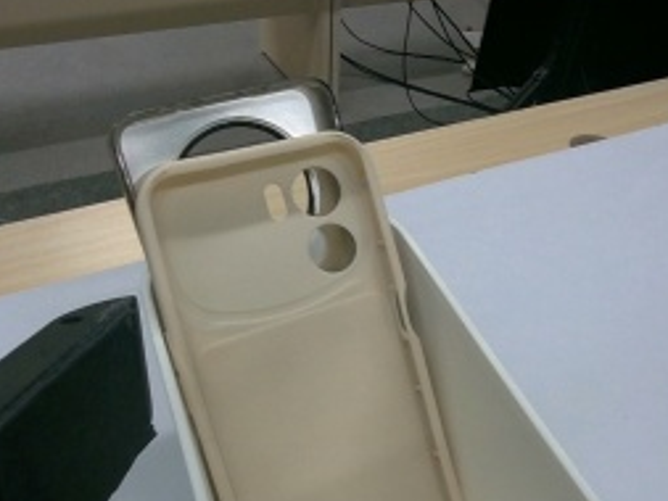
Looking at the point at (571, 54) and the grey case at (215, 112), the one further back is the point at (571, 54).
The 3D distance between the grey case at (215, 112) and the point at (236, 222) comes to 0.038 m.
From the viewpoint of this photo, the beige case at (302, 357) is 0.200 m away.
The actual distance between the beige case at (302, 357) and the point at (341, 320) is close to 0.019 m.
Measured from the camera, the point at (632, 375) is 0.285 m away.
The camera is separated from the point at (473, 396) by 0.185 m.
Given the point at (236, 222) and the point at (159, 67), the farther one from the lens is the point at (159, 67).
